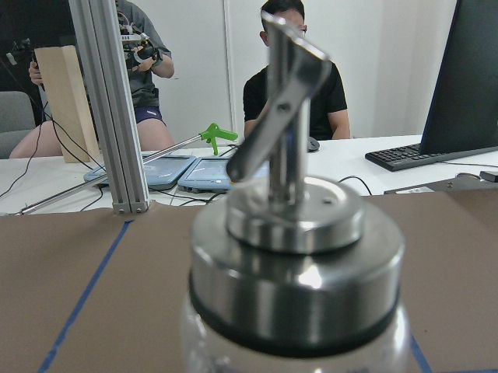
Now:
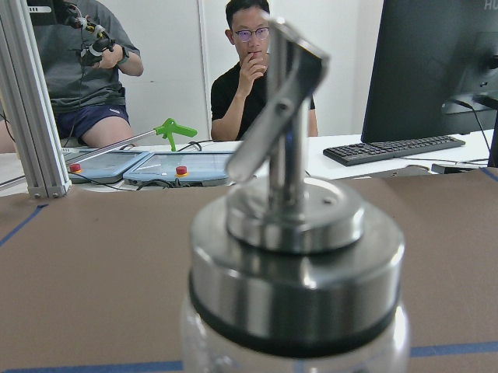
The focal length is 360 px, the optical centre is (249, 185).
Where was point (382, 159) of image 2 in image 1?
[425, 164]
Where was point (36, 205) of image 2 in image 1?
[124, 221]
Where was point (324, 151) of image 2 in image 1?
[366, 155]
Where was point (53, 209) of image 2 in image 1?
[138, 224]
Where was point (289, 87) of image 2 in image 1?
moved
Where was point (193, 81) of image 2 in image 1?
[217, 79]
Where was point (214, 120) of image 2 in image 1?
[247, 121]
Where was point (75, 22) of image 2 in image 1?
[122, 29]
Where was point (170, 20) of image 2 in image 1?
[195, 18]
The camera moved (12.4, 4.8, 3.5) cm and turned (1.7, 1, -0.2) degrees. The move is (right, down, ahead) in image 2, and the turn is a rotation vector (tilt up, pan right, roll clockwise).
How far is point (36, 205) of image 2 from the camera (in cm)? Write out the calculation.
Match in image 1: (124, 221)
Lens distortion: small
Without the rotation = (124, 221) rotated by (-1.7, -1, 0.2) degrees = (116, 232)
Shift in x = 116 - 36 = 80 px
Pixels from centre = 116 - 249 = -133 px
Depth = (focal length × move right - pixels from centre × move ahead) / shift = (360 × 12.4 - (-133) × 3.5) / 80 = (4464 - (-465.5)) / 80 = 4929.5 / 80 = 61.6 cm
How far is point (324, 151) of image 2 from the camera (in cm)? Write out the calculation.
Match in image 1: (366, 155)
Lens distortion: small
Without the rotation = (366, 155) rotated by (-1.7, -1, 0.2) degrees = (359, 166)
Shift in x = 359 - 324 = 35 px
Pixels from centre = 359 - 249 = 110 px
Depth = (focal length × move right - pixels from centre × move ahead) / shift = (360 × 12.4 - 110 × 3.5) / 35 = (4464 - 385) / 35 = 4079 / 35 = 116.5 cm
